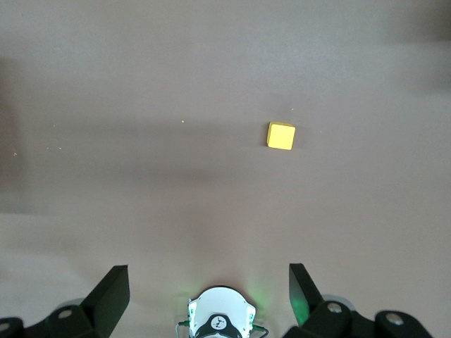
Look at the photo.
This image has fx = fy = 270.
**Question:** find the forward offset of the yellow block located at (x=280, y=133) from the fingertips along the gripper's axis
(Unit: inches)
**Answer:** 16.4 inches

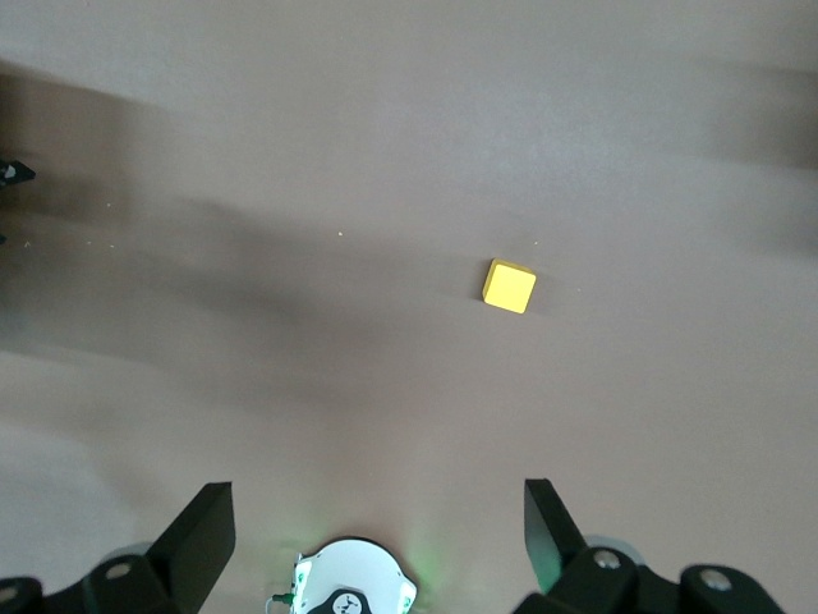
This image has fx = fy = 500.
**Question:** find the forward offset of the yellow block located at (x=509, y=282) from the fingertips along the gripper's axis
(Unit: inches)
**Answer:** 16.8 inches

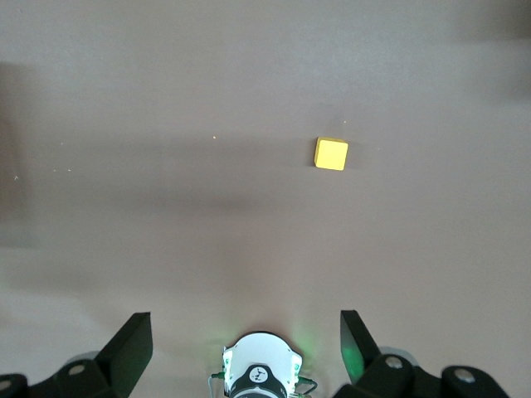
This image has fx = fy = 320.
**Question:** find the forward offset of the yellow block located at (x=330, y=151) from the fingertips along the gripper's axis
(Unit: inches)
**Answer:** 16.2 inches

